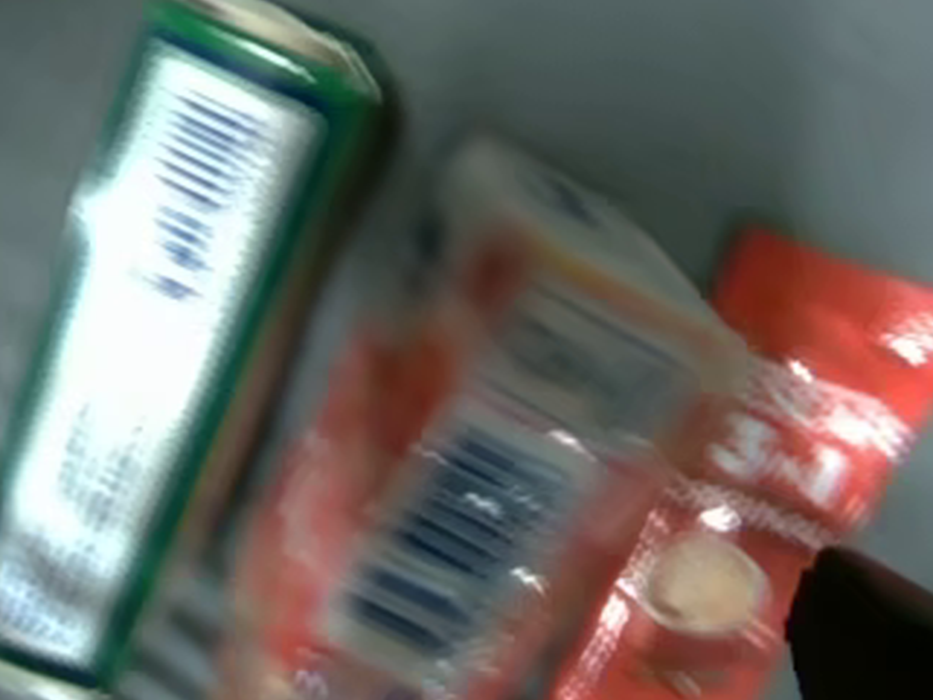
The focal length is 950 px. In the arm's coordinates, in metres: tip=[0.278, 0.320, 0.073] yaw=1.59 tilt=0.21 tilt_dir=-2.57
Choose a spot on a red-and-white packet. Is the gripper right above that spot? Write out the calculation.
Red-and-white packet: at (861, 338)
Spot straight below the gripper: (320, 600)
Gap right in the image ~ 0.070 m
Gap up in the image ~ 0.015 m
Image right, in the arm's axes = (cos(yaw), sin(yaw)) = (cos(1.59), sin(1.59)) = (-0.019, 1.000)
Image up, in the arm's axes = (-sin(yaw), cos(yaw)) = (-1.000, -0.019)
Move = gap right * image right + gap up * image up = 0.070 * (-0.019, 1.000) + 0.015 * (-1.000, -0.019) = (-0.016, 0.070) m
Goal = tip + move = (0.278, 0.320) + (-0.016, 0.070) = (0.262, 0.390) m
Length of the move = sqrt((-0.016)**2 + 0.070**2) = 0.072 m
Lined up (within 0.02 m)? 0.072 >= 0.02, so no
